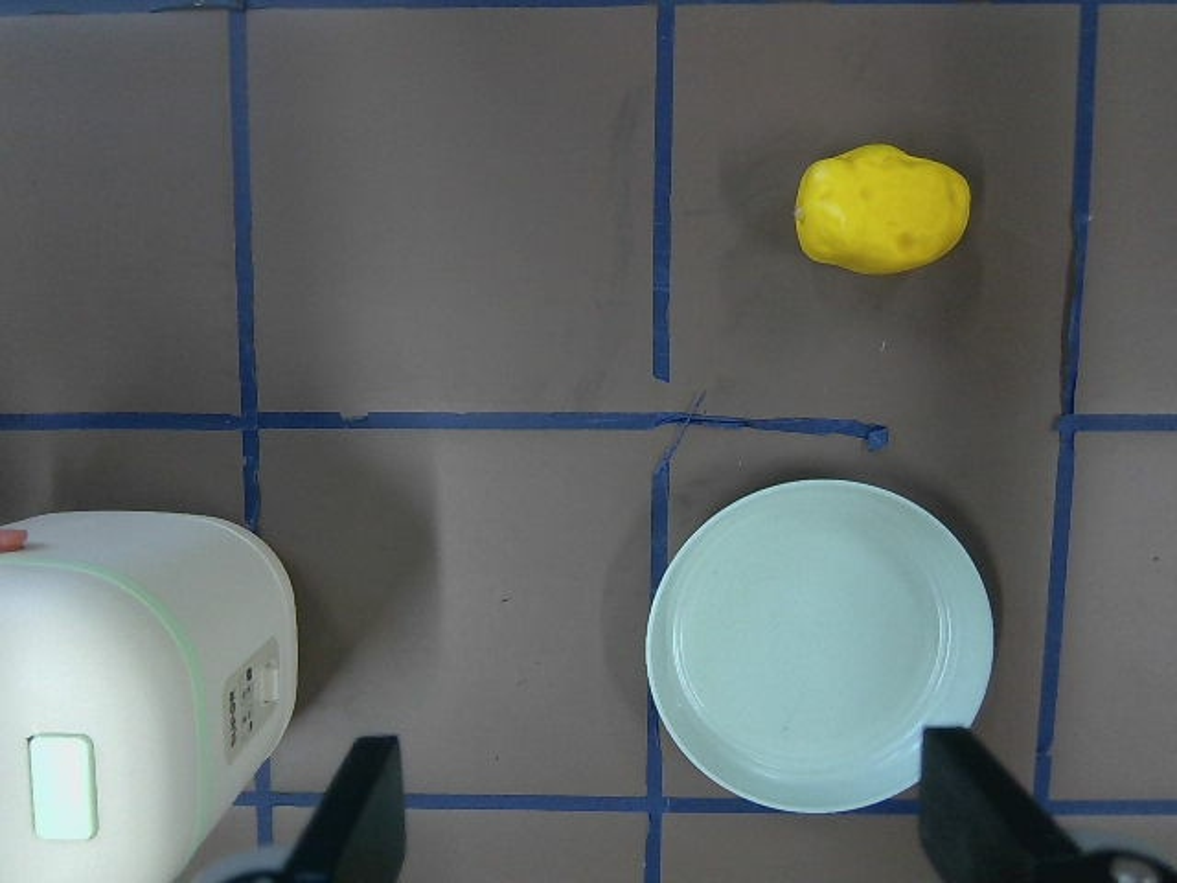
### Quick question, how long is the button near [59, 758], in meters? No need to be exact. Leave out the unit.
0.04

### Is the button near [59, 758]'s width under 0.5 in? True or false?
False

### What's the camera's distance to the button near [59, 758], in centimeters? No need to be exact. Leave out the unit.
34

